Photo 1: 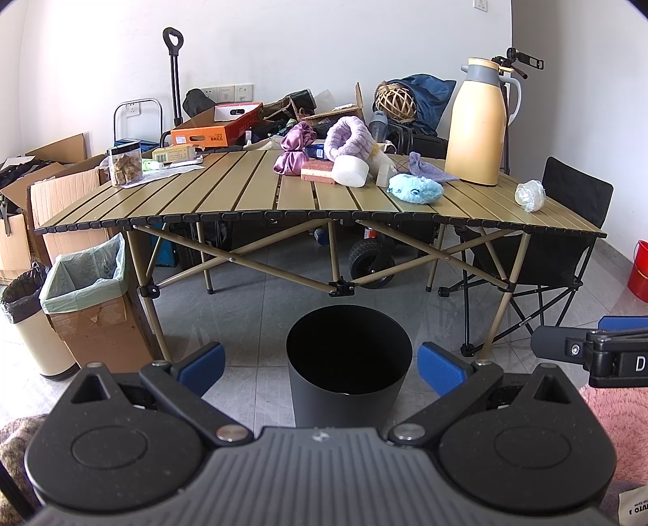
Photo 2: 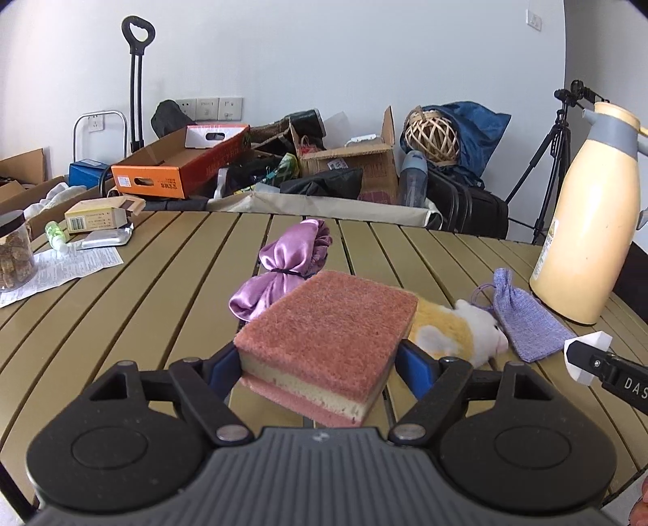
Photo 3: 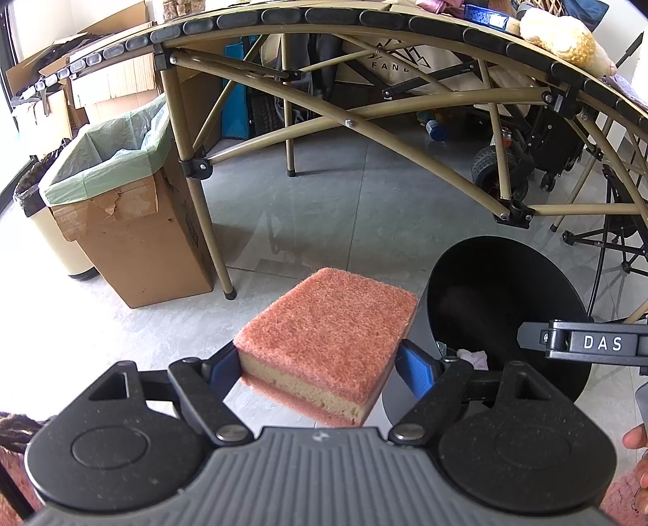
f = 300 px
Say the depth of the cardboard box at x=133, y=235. 42.1cm
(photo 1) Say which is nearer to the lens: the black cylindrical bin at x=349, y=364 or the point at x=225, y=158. The black cylindrical bin at x=349, y=364
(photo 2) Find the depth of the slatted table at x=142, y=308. 27.6cm
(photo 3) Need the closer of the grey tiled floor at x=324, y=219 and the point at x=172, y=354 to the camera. The point at x=172, y=354
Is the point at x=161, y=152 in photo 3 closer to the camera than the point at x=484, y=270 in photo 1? Yes
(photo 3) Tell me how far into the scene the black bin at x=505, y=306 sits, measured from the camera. 38.7cm
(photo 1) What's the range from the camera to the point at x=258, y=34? 108.0cm
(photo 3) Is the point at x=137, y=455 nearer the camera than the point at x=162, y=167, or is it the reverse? The point at x=137, y=455
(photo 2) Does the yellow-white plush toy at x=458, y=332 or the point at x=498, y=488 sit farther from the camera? The yellow-white plush toy at x=458, y=332
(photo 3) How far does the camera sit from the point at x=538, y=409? 5.8cm
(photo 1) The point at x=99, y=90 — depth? 106.0cm
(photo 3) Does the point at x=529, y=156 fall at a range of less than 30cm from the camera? No
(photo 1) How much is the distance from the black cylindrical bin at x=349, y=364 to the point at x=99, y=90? 176.6cm
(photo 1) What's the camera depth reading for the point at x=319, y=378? 66.3cm
